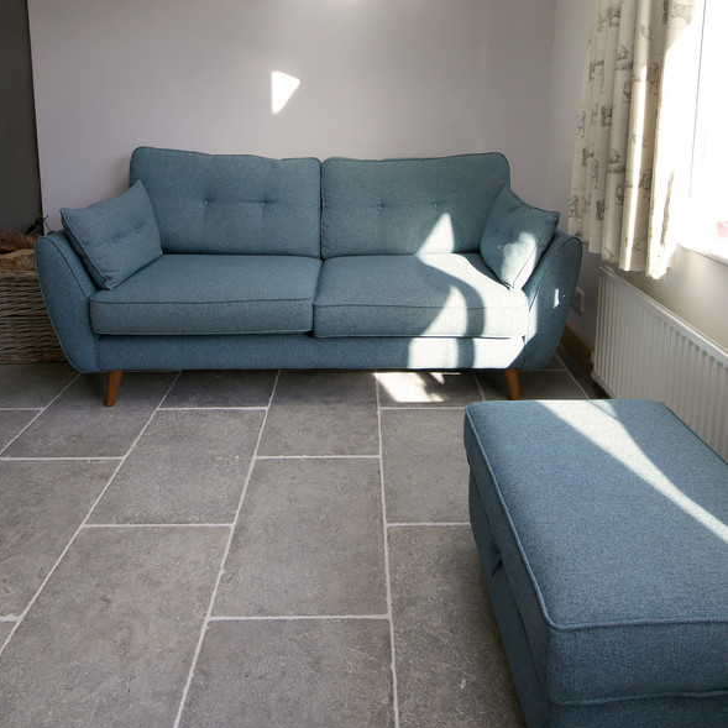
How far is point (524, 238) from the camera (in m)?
2.60
